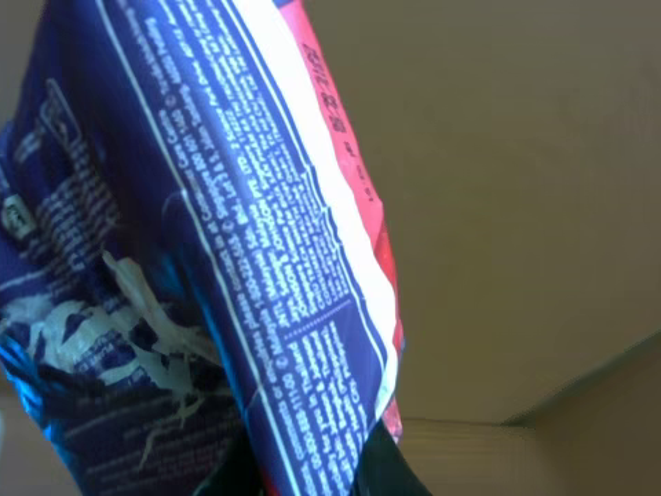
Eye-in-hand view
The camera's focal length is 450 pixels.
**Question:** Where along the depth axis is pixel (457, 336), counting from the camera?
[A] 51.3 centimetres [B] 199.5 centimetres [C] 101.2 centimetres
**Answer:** [A]

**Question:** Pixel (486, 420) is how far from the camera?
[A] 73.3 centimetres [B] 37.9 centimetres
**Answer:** [A]

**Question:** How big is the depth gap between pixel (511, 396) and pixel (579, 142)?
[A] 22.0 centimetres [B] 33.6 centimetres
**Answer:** [B]

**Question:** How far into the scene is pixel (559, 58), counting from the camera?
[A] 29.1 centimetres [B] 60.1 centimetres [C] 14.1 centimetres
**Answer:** [A]

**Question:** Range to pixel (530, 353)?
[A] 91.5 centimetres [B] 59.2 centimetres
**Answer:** [B]

